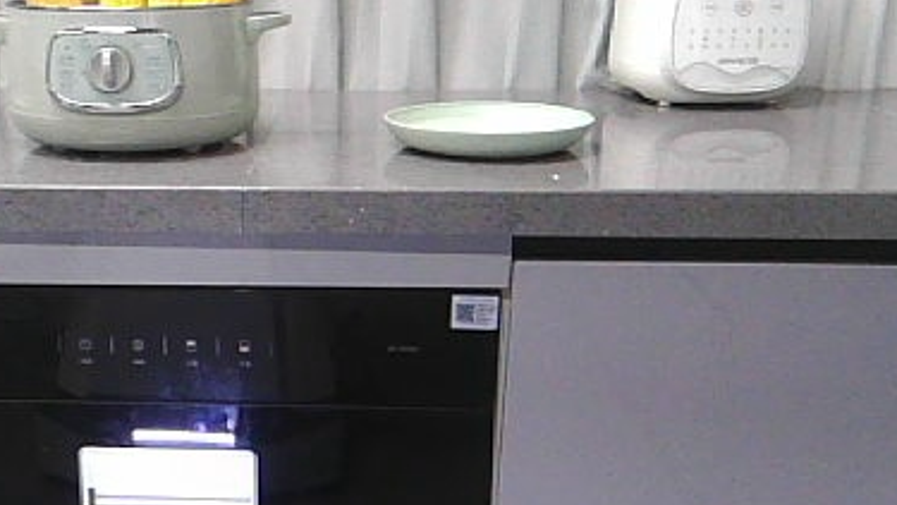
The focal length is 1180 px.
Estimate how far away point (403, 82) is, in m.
1.553
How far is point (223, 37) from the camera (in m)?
1.078
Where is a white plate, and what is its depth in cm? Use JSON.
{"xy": [503, 140], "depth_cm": 104.6}
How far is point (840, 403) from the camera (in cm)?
100.9
